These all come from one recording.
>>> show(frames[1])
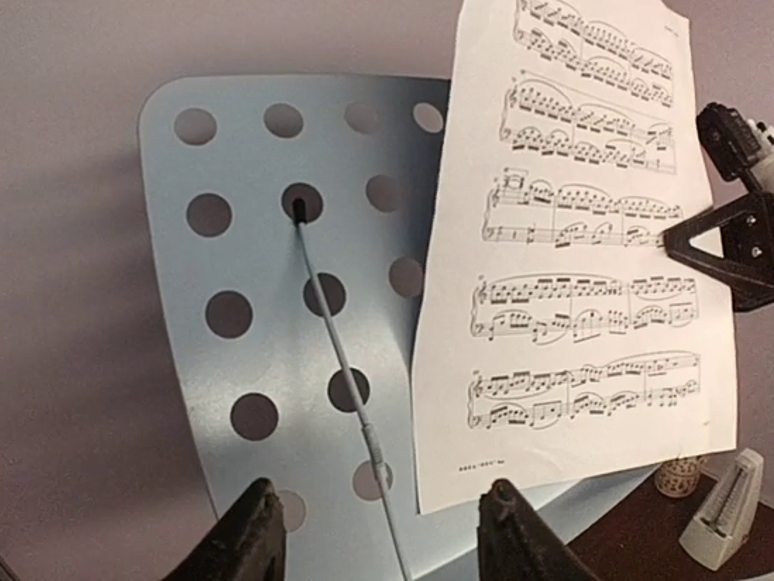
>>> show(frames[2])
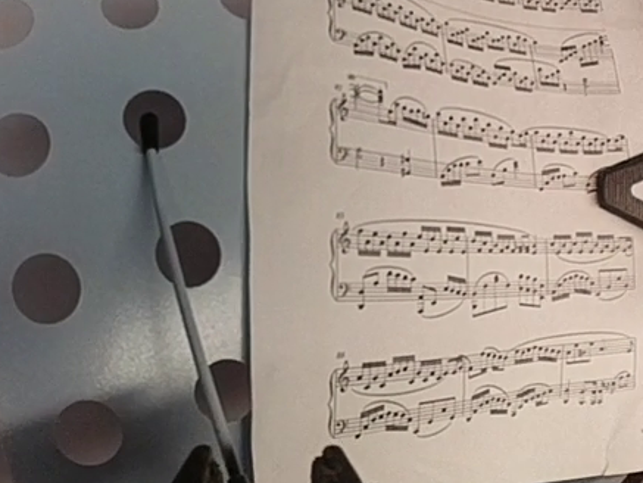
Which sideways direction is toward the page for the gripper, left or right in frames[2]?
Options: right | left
right

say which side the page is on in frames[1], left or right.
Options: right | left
right

